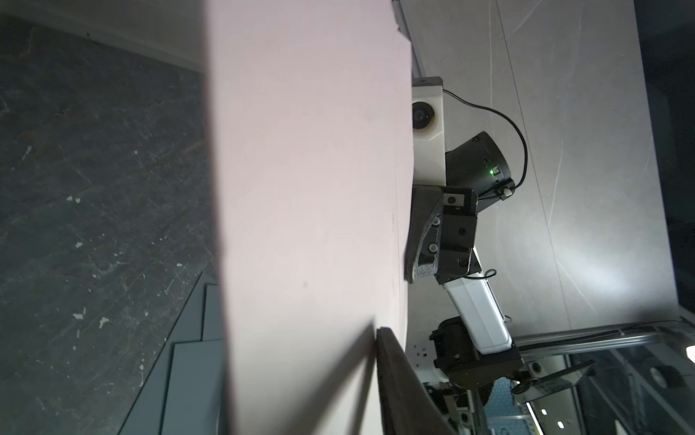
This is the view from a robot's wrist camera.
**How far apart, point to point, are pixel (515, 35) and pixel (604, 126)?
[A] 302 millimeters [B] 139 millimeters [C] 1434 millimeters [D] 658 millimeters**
A

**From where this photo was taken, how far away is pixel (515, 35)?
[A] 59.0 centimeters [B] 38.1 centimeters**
A

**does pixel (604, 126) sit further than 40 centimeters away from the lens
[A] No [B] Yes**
B

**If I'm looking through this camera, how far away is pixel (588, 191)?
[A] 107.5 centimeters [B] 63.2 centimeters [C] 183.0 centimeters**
B

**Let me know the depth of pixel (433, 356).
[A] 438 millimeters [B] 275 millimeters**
A

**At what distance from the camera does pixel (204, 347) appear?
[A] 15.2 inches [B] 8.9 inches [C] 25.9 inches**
A

